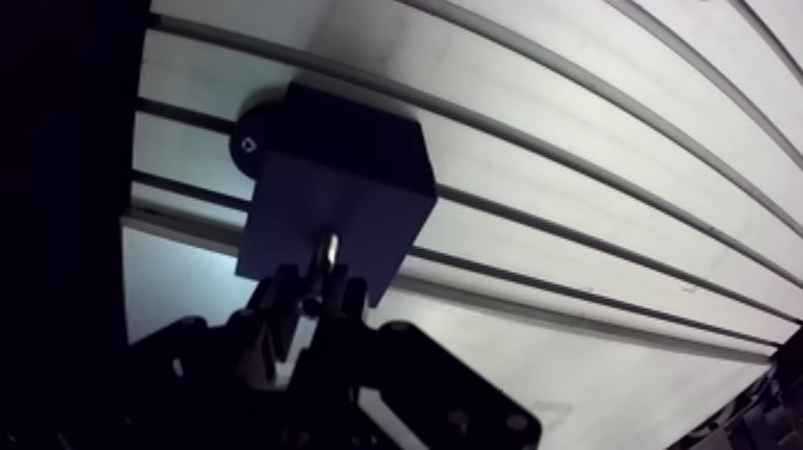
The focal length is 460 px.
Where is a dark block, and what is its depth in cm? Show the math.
Location: (347, 180)
Edges: (258, 177), (425, 219)
Span in the image = sqrt((425 - 258)^2 + (219 - 177)^2) = 172 px
Real span: about 7.3 cm
Depth = focal length * real span / span in the image = 460 * 7.3 / 172 = 19.5 cm
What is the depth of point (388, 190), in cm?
18.9
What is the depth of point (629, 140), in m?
0.259
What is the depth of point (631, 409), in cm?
48.8
